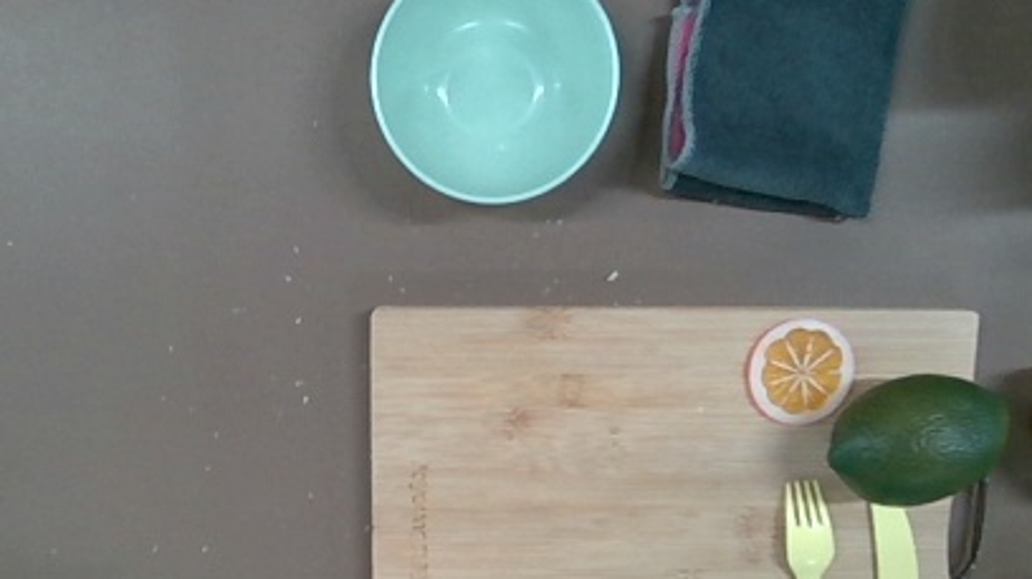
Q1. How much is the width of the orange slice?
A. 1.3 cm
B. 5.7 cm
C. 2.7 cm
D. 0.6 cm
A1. B

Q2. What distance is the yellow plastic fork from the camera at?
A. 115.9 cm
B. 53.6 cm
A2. B

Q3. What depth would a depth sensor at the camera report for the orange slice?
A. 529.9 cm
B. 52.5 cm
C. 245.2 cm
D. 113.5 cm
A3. B

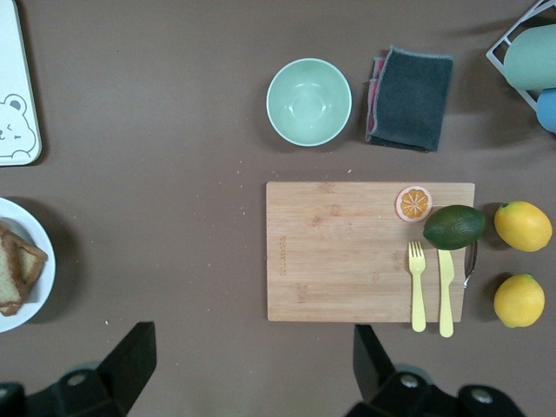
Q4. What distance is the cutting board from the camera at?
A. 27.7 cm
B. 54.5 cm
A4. B

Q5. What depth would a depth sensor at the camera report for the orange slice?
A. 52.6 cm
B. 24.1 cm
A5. A

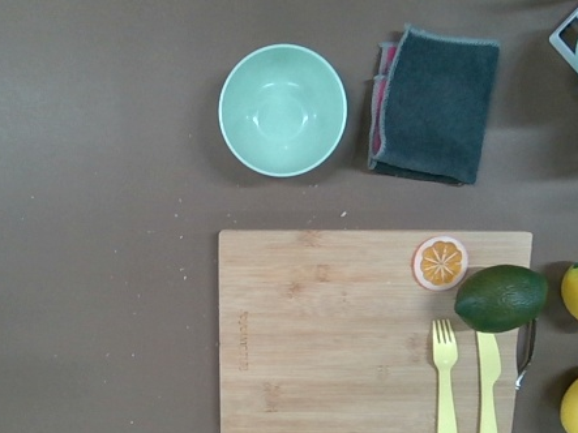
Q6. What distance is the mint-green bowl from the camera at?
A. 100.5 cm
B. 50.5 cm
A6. B

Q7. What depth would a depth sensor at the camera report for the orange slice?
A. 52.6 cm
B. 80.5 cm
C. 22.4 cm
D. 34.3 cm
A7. A

